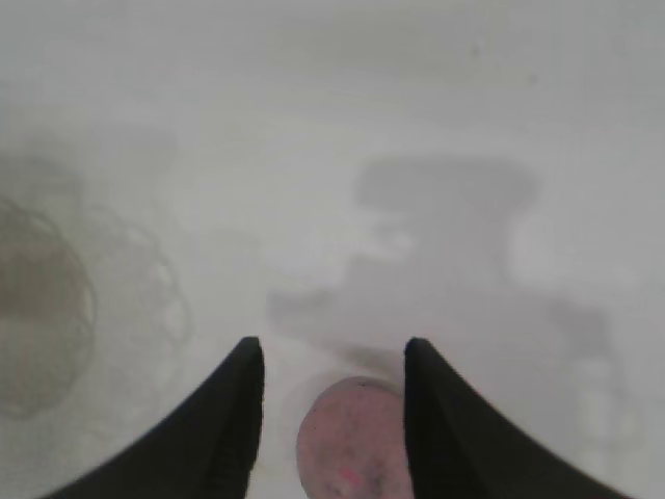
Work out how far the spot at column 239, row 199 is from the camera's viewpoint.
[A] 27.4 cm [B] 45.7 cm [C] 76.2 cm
[A]
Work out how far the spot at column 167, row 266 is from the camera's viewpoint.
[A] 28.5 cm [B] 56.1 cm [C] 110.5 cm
[A]
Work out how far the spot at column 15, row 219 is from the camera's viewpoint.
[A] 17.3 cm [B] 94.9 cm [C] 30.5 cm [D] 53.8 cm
[C]
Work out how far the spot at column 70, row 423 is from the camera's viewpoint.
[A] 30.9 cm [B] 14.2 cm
[A]
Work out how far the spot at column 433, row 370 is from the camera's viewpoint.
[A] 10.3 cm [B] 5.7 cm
[A]
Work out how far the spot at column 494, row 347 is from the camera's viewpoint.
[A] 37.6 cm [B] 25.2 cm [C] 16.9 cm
[B]
